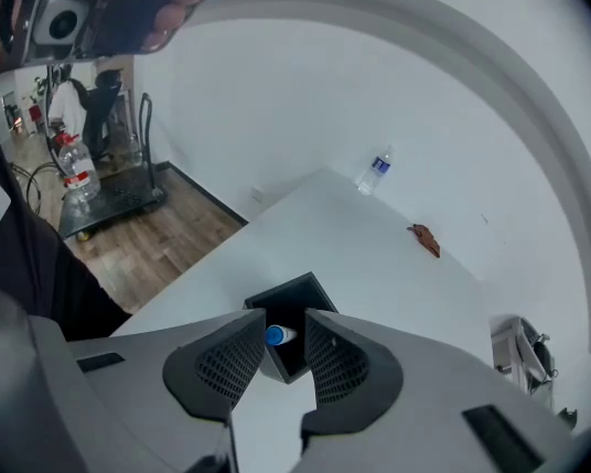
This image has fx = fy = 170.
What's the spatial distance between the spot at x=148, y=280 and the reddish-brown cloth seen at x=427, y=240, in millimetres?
1309

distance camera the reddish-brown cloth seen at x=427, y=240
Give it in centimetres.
58.2

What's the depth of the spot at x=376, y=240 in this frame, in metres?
0.485

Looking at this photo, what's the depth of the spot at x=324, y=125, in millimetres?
610

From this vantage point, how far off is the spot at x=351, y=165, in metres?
0.664

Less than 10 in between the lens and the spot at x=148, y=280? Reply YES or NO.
NO

